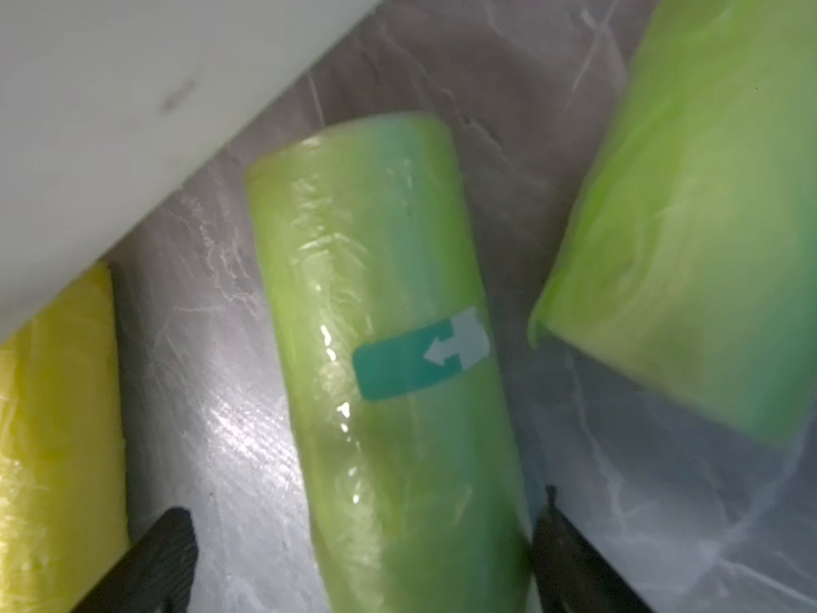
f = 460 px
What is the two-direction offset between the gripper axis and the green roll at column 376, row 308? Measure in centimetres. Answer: right 0.2, up 4.3
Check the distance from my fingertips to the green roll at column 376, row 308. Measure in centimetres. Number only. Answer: 4.5
